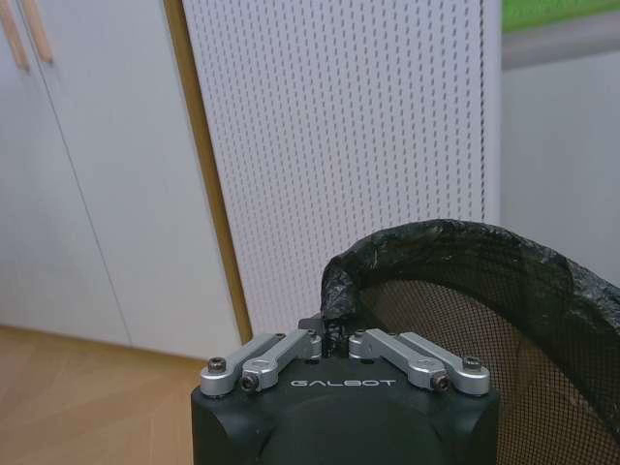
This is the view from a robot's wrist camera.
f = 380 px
Input: Is the distance from the camera to the spot at <604, 163> greater than the distance to the spot at <106, 294>? (Y/N)
Output: N
Input: Guess how far the spot at <203, 200> is from the lens. Tell me briefly.
Output: 81.7 centimetres, roughly.
Input: Work out how far the spot at <84, 419> is from the camera's viewpoint. Answer in a sentence.
Output: I'd estimate 96.0 centimetres.
Input: how far the spot at <203, 200> from the spot at <106, 294>
Tell me briefly.
Output: Roughly 48.8 centimetres.
Input: What depth does the camera see the spot at <549, 42> at? Tell me briefly.
Output: Maybe 85.7 centimetres.
Input: So which is further, the spot at <329, 38> or the spot at <599, 97>? Answer in a sentence.
Output: The spot at <599, 97> lies farther out.
Input: Between the spot at <84, 419> and the spot at <329, 38>, what's the distance? Tell me briefly.
Output: About 104.9 centimetres, straight-line.
